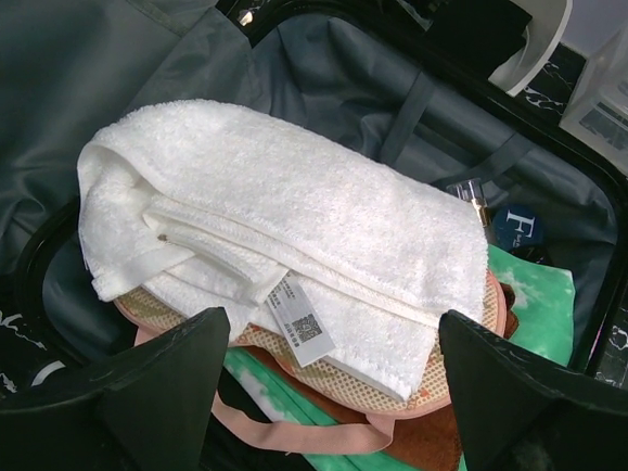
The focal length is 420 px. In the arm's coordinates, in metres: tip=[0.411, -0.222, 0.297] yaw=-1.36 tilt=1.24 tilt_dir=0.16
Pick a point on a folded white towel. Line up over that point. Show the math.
Folded white towel: at (292, 207)
Spot straight below the gripper: (301, 365)
Error right in the picture ≈ -0.010 m
Error up in the picture ≈ 0.112 m
Picture right, in the arm's axes = (cos(yaw), sin(yaw)) = (cos(-1.36), sin(-1.36)) = (0.209, -0.978)
Picture up, in the arm's axes = (-sin(yaw), cos(yaw)) = (0.978, 0.209)
Move = error right * picture right + error up * picture up = -0.010 * (0.209, -0.978) + 0.112 * (0.978, 0.209) = (0.107, 0.033) m
Target = tip + move = (0.411, -0.222) + (0.107, 0.033) = (0.518, -0.189) m
Distance to move = sqrt(0.107^2 + 0.033^2) = 0.112 m
Lined up to begin with (within 0.02 m)? 0.112 >= 0.02, so no
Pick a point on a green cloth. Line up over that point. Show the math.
Green cloth: at (530, 304)
Spot straight below the gripper: (301, 365)
Error right in the picture ≈ 0.201 m
Error up in the picture ≈ 0.066 m
Picture right, in the arm's axes = (cos(yaw), sin(yaw)) = (cos(-1.36), sin(-1.36)) = (0.209, -0.978)
Picture up, in the arm's axes = (-sin(yaw), cos(yaw)) = (0.978, 0.209)
Move = error right * picture right + error up * picture up = 0.201 * (0.209, -0.978) + 0.066 * (0.978, 0.209) = (0.107, -0.183) m
Target = tip + move = (0.411, -0.222) + (0.107, -0.183) = (0.518, -0.405) m
Distance to move = sqrt(0.107^2 + (-0.183)^2) = 0.212 m
Lined up to begin with (within 0.02 m)? 0.212 >= 0.02, so no
